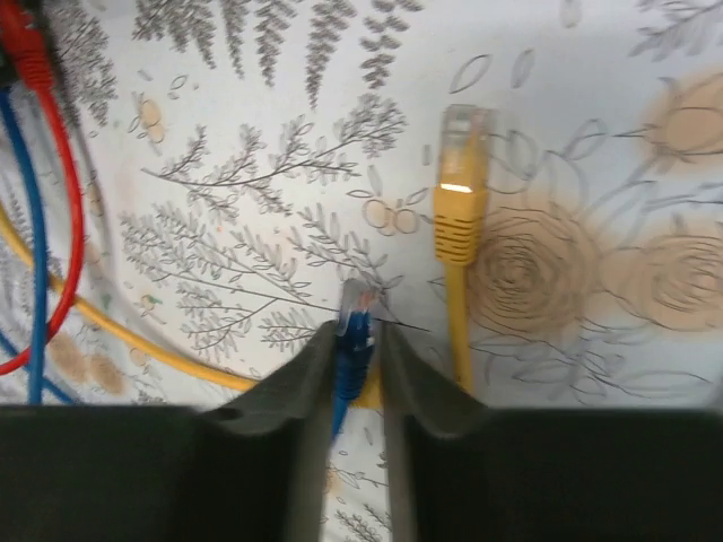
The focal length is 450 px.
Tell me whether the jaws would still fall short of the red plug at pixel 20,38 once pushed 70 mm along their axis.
Yes

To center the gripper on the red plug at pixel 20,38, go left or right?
Left

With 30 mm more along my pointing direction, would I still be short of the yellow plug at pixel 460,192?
No

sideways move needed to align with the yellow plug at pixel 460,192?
Right by 27 mm

